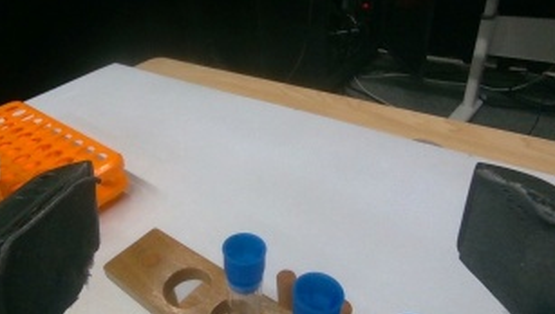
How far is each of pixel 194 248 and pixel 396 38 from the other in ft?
6.15

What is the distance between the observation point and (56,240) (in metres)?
0.07

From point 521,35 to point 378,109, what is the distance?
51.24 inches

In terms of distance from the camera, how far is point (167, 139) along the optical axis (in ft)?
1.51

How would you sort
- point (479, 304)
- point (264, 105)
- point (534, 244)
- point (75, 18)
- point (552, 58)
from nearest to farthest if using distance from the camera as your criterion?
point (534, 244), point (479, 304), point (264, 105), point (75, 18), point (552, 58)

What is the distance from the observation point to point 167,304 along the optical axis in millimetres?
171

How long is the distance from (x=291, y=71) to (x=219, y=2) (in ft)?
1.42

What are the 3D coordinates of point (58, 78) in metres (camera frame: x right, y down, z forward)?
(-0.726, -0.262, 1.235)

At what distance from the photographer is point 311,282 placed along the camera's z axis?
0.13 metres

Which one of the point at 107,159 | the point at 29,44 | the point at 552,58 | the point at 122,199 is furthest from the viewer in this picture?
the point at 552,58

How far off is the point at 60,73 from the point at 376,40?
63.99 inches

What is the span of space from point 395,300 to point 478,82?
1.58 meters

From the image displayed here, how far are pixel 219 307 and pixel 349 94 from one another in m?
1.84

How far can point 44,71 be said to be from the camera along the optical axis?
1183 mm

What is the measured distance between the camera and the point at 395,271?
28.7cm

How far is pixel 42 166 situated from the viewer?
34.0 centimetres

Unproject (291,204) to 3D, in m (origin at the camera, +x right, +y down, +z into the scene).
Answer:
(0.012, 0.042, 0.351)

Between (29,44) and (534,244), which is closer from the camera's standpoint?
(534,244)

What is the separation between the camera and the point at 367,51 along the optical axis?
215.4 centimetres

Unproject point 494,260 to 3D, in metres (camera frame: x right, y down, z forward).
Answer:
(0.042, 0.021, 0.082)

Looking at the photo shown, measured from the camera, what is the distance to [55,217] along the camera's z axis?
66mm

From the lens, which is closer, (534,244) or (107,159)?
(534,244)

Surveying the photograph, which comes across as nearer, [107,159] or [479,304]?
[479,304]
